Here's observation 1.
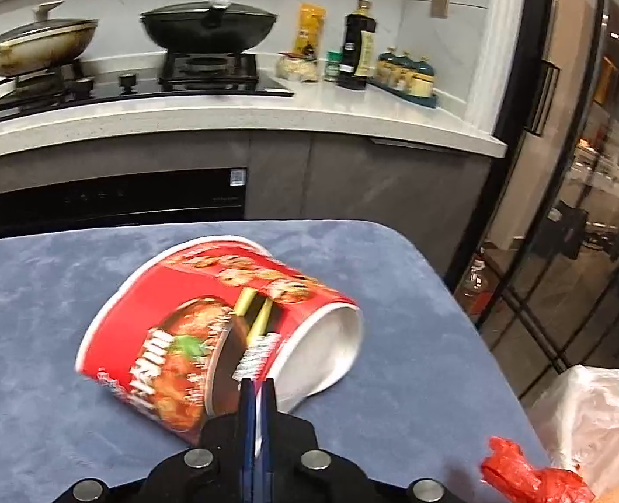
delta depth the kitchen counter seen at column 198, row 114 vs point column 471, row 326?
0.223 m
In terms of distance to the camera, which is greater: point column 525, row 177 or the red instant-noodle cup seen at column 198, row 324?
point column 525, row 177
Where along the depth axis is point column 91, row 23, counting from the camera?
0.590 m
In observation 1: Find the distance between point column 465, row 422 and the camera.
0.233 m
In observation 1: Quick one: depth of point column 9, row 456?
0.134 m
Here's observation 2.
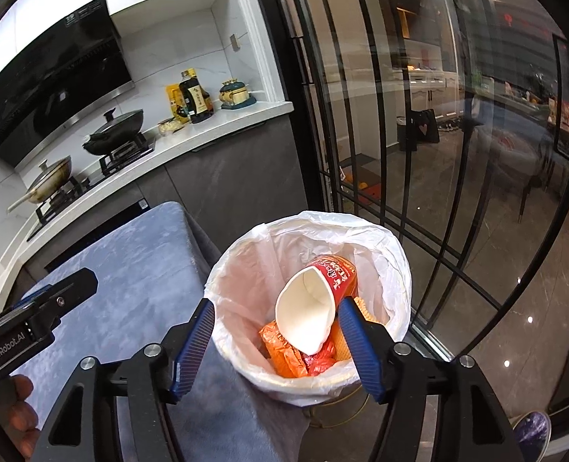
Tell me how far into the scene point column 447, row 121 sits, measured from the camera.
0.385 m
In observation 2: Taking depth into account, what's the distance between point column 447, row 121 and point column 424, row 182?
0.189 m
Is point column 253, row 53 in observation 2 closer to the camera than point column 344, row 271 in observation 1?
no
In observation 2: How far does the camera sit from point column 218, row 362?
0.214 m
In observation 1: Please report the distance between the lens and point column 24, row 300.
0.237 m
